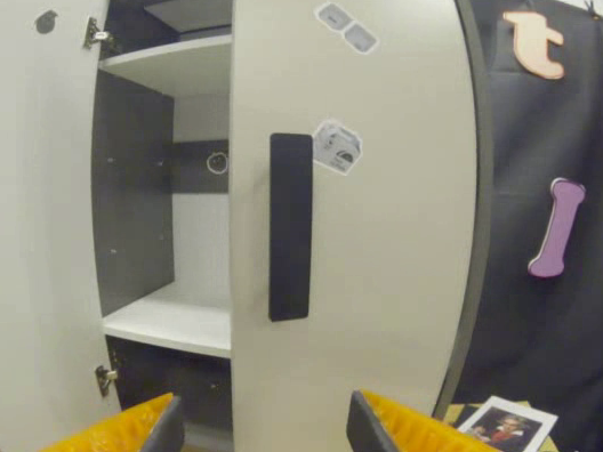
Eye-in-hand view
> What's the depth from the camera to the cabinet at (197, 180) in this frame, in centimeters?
The estimated depth of the cabinet at (197, 180) from the camera is 67.2 centimeters.
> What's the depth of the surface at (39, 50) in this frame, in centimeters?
The estimated depth of the surface at (39, 50) from the camera is 31.6 centimeters.
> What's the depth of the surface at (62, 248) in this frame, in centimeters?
The estimated depth of the surface at (62, 248) from the camera is 39.8 centimeters.
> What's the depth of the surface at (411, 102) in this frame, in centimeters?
The estimated depth of the surface at (411, 102) from the camera is 32.2 centimeters.
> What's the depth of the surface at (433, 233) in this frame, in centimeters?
The estimated depth of the surface at (433, 233) from the camera is 34.4 centimeters.
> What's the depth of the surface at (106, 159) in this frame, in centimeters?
The estimated depth of the surface at (106, 159) from the camera is 48.6 centimeters.
